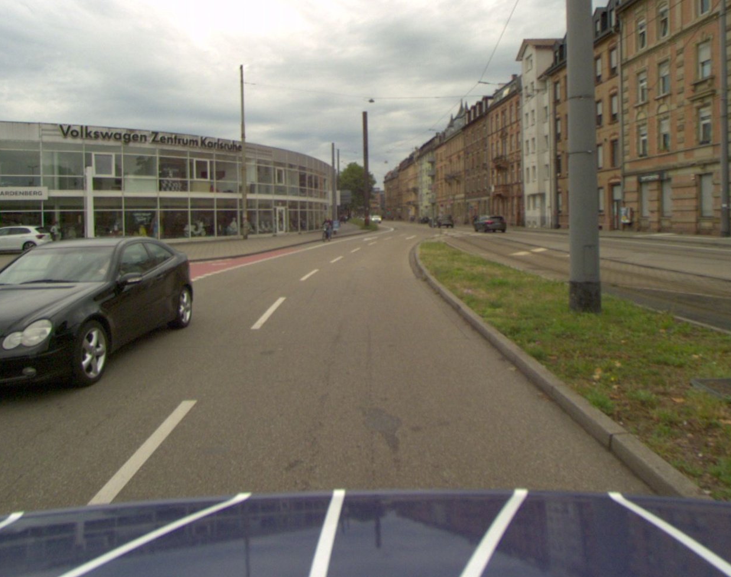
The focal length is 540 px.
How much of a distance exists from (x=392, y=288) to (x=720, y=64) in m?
26.1

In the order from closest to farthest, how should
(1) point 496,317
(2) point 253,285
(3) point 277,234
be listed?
1. (1) point 496,317
2. (2) point 253,285
3. (3) point 277,234

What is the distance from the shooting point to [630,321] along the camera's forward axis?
7.78m

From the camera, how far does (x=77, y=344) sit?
16.4ft

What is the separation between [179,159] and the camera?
37.7 metres

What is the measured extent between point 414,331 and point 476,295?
295 centimetres

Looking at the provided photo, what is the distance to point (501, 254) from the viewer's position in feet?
70.2

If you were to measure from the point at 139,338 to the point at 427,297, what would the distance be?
5.81 metres

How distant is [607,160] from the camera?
39.8 meters

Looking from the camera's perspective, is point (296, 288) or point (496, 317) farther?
point (296, 288)

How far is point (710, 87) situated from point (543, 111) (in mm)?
23033

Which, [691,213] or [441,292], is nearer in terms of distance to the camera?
[441,292]

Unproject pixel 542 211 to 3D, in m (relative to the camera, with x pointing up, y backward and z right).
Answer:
(7.72, -53.15, 17.14)

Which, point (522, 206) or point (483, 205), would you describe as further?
point (483, 205)

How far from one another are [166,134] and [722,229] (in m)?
32.3

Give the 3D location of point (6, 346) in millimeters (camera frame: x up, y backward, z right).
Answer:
(-477, -4517, -3071)

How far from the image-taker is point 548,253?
21.0 metres

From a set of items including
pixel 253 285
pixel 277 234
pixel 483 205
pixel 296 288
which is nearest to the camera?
pixel 296 288

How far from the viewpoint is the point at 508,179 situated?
63.2m

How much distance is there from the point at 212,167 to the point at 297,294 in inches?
1068

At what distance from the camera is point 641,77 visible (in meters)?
35.0

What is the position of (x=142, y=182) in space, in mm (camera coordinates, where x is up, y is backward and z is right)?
(6649, -32450, -14048)

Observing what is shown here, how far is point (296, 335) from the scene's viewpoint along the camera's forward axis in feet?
25.6
